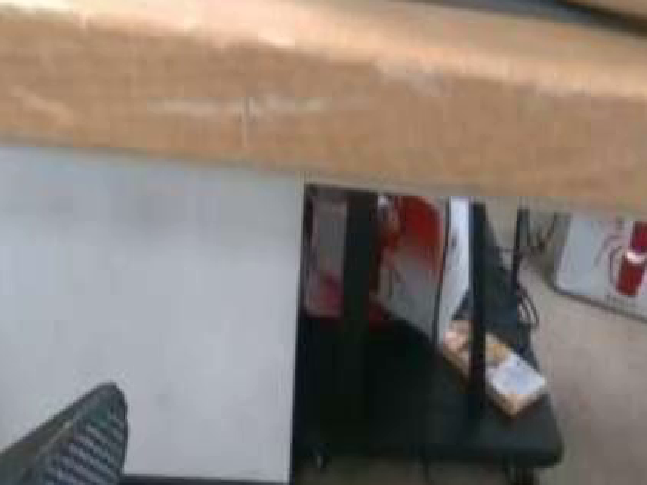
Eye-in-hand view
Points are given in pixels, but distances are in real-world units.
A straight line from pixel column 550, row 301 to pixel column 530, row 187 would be 1447mm long.
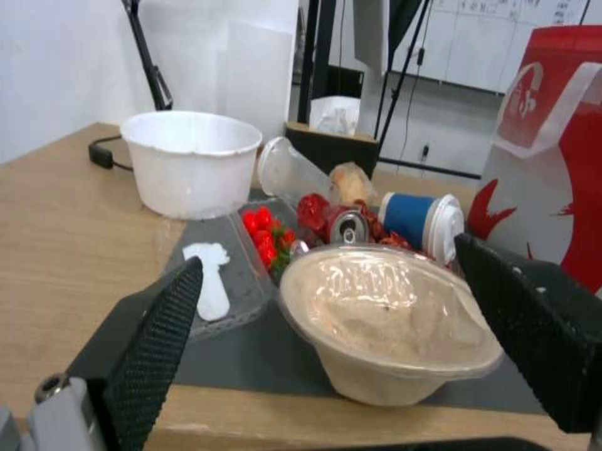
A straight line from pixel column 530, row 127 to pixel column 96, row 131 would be 885mm long.
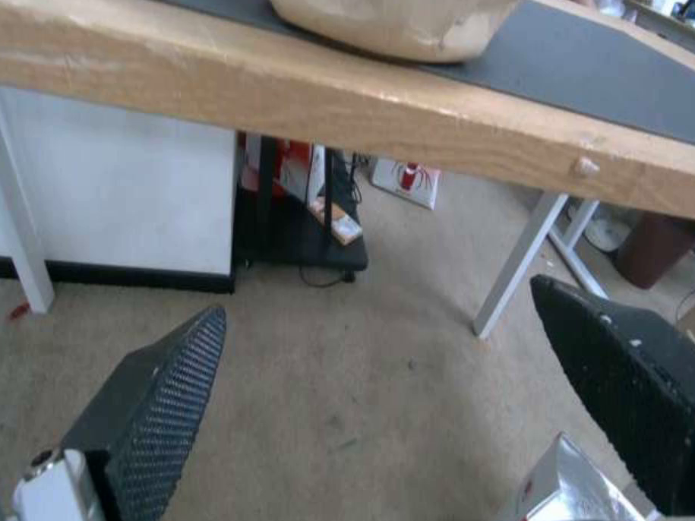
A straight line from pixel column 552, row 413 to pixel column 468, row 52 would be 1132mm long.
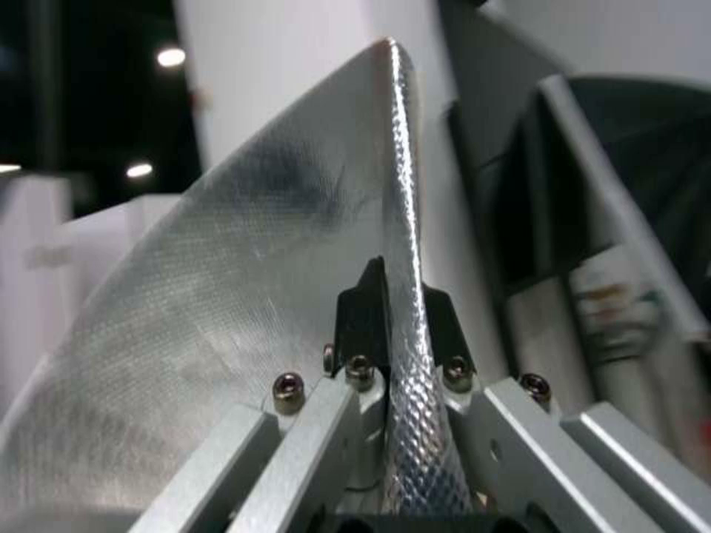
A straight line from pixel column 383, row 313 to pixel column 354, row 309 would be 9mm long.
